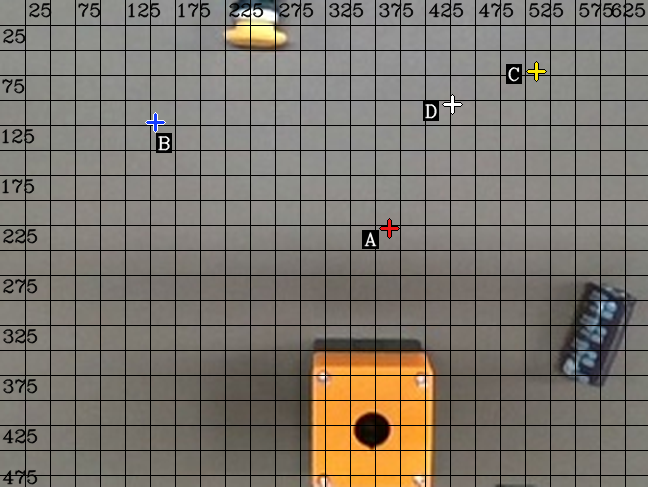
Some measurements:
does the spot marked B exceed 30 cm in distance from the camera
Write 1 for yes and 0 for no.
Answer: 1
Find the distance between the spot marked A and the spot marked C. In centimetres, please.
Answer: 14 cm
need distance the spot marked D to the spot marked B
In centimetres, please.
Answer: 19 cm
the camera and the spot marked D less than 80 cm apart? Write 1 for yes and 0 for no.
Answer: 1
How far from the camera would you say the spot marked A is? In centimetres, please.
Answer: 60 cm
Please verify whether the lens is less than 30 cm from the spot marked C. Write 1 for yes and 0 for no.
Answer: 0
